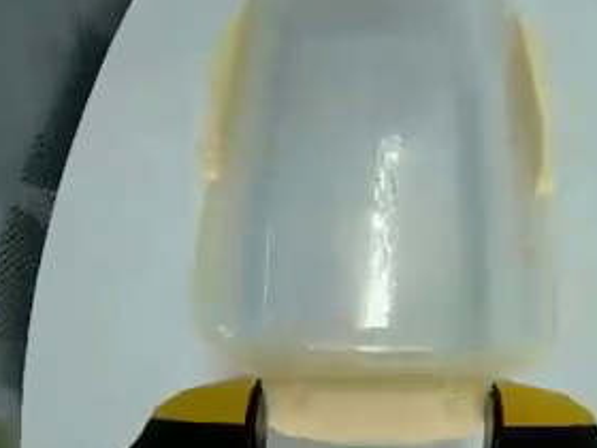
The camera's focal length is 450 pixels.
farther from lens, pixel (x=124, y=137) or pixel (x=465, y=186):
pixel (x=124, y=137)
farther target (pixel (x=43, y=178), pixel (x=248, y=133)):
pixel (x=43, y=178)
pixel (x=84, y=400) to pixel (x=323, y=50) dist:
8.5 inches
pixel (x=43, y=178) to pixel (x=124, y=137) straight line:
2.6 inches
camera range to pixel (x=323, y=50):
8.7 inches
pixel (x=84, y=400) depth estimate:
7.6 inches
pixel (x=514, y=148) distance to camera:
7.8 inches
